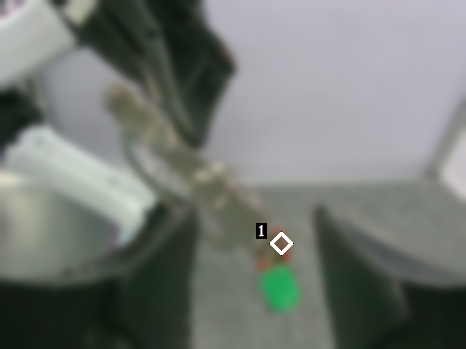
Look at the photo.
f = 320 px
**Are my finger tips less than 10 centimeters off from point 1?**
Yes

